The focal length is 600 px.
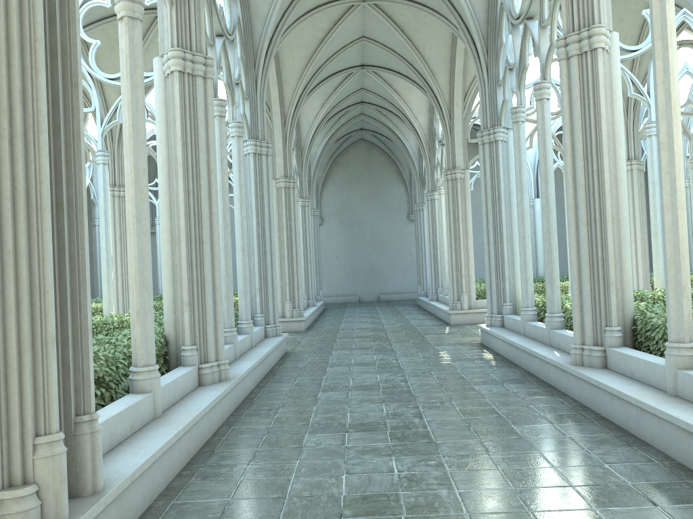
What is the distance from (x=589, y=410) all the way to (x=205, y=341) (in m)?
4.13

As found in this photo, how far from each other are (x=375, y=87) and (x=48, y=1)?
1740 centimetres

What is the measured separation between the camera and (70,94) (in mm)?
3401

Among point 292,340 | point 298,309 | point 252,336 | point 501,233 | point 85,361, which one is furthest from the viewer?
point 298,309

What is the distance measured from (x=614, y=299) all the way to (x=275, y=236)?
10.7 meters

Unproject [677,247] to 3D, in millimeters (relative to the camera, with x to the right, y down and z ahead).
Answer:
(2784, -100, 5044)

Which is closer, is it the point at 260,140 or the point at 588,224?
the point at 588,224

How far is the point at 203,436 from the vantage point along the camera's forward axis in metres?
5.54

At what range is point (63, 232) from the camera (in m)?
3.34

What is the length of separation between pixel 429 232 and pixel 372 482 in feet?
54.6

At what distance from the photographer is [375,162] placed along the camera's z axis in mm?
28733

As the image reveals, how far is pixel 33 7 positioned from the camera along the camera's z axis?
3019 mm

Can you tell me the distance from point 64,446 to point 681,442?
416 centimetres

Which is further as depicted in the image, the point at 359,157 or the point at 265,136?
the point at 359,157

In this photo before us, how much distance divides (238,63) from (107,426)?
848 cm

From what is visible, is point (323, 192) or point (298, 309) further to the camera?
point (323, 192)

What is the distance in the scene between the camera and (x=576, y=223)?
266 inches

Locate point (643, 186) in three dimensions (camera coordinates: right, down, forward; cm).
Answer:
(786, -193, 1589)

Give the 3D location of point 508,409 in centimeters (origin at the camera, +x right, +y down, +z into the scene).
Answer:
(170, 158, 630)

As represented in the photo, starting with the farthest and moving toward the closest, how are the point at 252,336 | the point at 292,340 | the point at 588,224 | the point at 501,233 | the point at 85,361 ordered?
the point at 292,340 → the point at 501,233 → the point at 252,336 → the point at 588,224 → the point at 85,361

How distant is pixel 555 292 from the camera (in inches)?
329

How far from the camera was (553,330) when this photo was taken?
8.22 m

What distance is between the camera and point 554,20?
8.01m
